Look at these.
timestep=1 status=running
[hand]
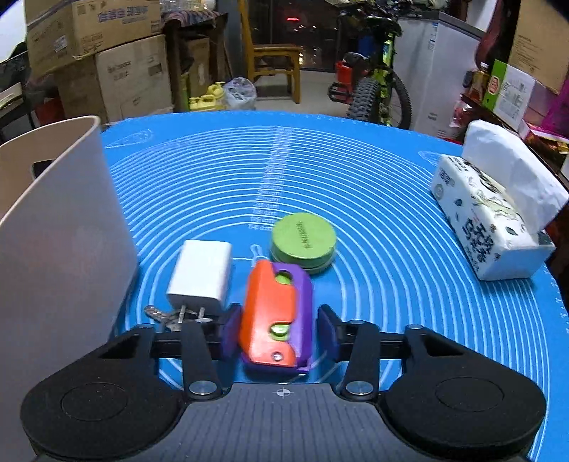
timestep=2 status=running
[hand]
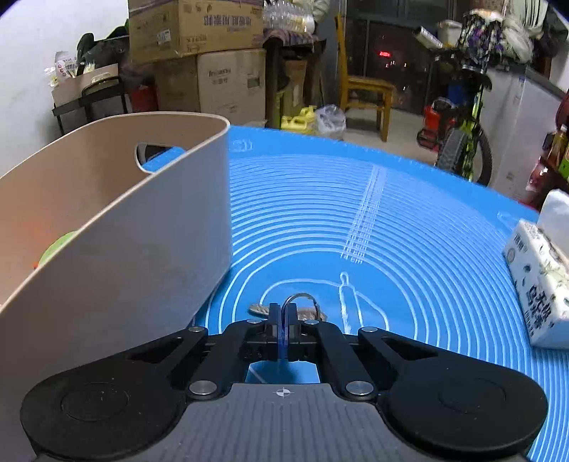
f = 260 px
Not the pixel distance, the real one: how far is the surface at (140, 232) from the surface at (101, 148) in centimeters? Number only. 20.4
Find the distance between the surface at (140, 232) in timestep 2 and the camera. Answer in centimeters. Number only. 9.9
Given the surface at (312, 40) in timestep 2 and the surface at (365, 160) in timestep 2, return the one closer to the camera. surface at (365, 160) in timestep 2
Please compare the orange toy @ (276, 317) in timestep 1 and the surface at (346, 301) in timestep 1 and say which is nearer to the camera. orange toy @ (276, 317) in timestep 1
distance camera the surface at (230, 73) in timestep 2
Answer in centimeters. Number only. 79.8
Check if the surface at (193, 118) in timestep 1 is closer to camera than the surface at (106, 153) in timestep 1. No
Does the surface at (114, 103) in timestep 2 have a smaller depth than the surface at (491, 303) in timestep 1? No
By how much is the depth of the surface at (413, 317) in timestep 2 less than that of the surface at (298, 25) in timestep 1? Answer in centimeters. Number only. 191.8
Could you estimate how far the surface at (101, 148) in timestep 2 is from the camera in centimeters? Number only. 21.7
